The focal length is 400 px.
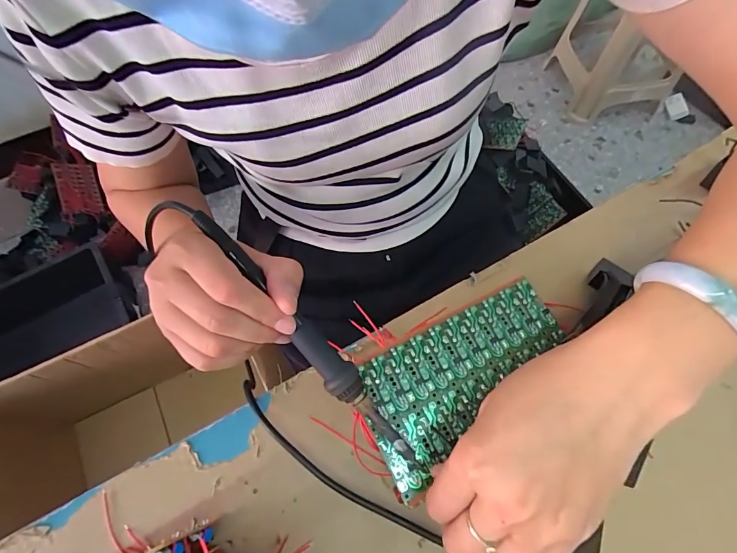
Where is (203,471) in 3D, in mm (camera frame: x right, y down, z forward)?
(-116, 137, 283)

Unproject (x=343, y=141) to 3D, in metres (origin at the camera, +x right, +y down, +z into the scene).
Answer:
(-0.018, -0.097, 0.290)

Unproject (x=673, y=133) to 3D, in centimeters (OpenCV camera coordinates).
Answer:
(104.4, -49.2, 138.4)

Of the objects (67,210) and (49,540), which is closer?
(49,540)

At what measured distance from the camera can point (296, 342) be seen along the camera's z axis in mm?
249

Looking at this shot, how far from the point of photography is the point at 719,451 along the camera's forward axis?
29.1 centimetres

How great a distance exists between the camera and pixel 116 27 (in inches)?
9.15

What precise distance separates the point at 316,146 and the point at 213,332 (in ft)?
0.495

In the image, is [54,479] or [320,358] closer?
[320,358]

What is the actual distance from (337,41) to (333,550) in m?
0.316

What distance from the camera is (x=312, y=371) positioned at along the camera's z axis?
311mm

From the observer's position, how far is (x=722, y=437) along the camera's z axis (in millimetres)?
294

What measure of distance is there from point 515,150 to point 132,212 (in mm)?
766

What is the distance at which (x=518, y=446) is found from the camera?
184 mm

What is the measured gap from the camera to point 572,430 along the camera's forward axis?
0.185 meters

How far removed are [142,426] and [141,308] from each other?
0.995 feet

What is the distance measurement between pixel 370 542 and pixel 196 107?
0.312 m

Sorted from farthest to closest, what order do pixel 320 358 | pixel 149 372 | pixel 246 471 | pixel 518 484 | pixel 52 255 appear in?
pixel 52 255 → pixel 149 372 → pixel 246 471 → pixel 320 358 → pixel 518 484

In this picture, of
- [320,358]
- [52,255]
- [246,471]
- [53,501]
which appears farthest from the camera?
[52,255]

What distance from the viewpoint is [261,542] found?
266mm

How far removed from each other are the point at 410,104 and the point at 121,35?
0.179m

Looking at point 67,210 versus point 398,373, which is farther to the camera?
point 67,210

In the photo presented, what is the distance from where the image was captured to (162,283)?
0.750 feet
